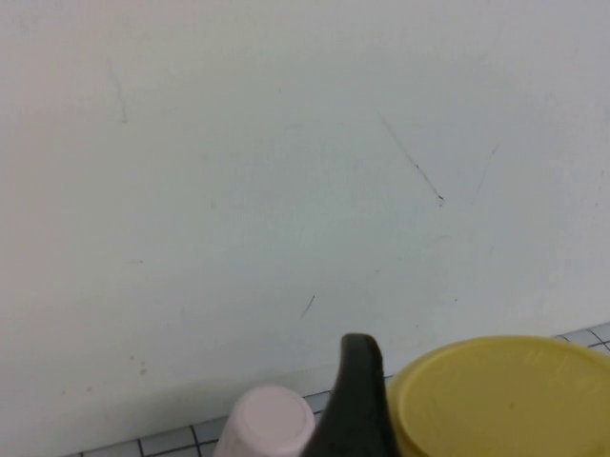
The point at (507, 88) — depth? 463 mm
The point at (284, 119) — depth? 418 mm
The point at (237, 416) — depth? 396 mm
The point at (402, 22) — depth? 409 mm
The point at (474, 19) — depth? 425 mm
